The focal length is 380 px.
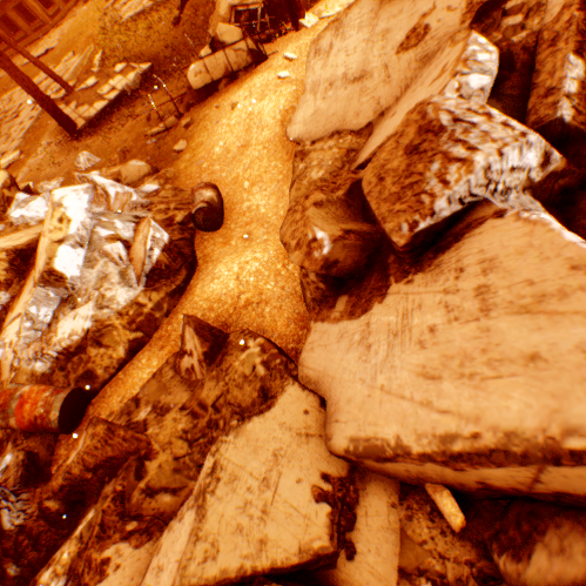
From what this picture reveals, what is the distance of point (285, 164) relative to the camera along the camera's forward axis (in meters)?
6.46

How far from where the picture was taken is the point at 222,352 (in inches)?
183

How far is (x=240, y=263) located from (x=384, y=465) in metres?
3.61

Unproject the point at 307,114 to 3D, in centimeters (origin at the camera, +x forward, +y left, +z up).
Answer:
(627, -24, 311)

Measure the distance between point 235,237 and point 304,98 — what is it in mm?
2782

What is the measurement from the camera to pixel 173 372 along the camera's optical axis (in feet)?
16.6

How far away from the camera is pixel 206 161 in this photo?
778 centimetres

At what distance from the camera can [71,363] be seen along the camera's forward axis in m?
5.35

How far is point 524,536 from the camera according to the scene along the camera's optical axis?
2.34m

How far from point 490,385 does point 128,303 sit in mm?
4775

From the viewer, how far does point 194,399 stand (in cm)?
445

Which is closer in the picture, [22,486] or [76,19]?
[22,486]

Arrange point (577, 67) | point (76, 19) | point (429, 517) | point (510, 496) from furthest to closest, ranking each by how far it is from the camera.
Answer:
point (76, 19)
point (577, 67)
point (429, 517)
point (510, 496)

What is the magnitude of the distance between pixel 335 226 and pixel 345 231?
198 millimetres

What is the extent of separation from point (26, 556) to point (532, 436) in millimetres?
4524

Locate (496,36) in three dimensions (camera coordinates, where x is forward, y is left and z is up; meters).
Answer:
(4.31, -2.44, 3.08)

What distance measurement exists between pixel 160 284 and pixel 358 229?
3221 millimetres

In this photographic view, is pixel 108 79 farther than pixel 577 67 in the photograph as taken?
Yes

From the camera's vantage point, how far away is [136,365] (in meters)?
5.29

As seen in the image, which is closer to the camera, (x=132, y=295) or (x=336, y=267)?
(x=336, y=267)

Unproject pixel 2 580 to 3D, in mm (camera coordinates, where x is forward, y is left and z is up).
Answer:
(3535, 2588, -2542)

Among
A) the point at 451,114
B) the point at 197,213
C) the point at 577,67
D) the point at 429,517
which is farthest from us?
the point at 197,213

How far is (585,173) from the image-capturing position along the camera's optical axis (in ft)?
11.2
